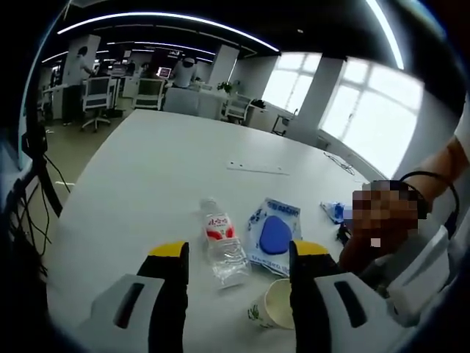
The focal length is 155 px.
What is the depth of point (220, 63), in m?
4.649
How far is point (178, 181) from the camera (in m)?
0.368
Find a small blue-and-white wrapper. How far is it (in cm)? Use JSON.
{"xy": [333, 212], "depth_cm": 46.5}
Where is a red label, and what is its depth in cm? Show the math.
Position in the image: (219, 229)
Endpoints: (205, 229), (232, 225)
Size in the image = sqrt((232 - 205)**2 + (229 - 225)**2) = 27 px
Actual size ~ 4.3 cm
Distance = focal length * actual size / size in the image = 155 * 4.3 / 27 = 24.7 cm
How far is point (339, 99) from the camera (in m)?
2.199
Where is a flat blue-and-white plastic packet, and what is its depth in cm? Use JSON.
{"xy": [273, 234], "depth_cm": 31.4}
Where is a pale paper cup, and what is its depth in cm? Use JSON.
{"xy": [273, 303], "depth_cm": 15.2}
